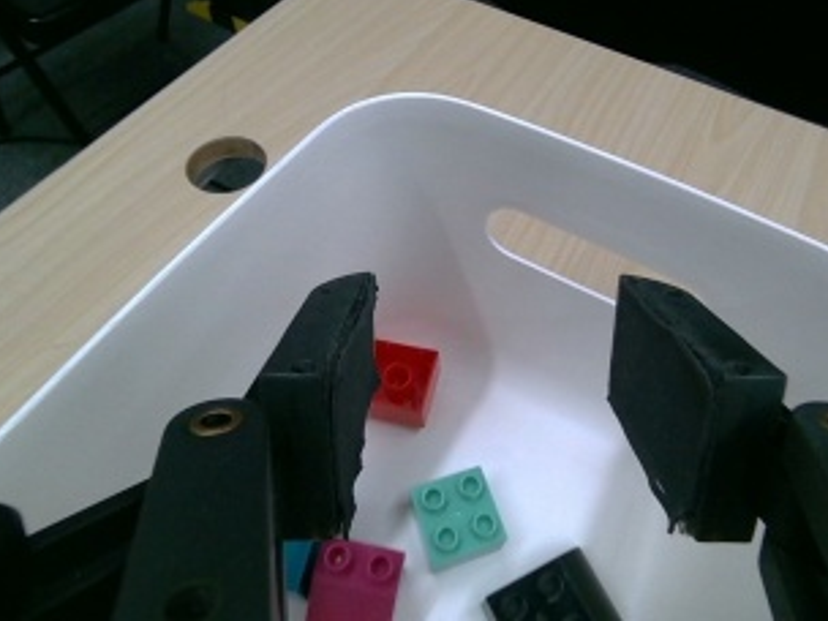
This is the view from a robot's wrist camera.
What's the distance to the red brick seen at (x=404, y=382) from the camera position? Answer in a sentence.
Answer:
The red brick seen at (x=404, y=382) has a depth from the camera of 0.266 m.
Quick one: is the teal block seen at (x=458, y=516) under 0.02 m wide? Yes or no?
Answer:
No
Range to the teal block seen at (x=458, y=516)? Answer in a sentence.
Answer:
The teal block seen at (x=458, y=516) has a depth from the camera of 0.240 m.
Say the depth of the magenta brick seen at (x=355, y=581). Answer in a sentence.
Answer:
The z-distance from the camera to the magenta brick seen at (x=355, y=581) is 0.213 m.
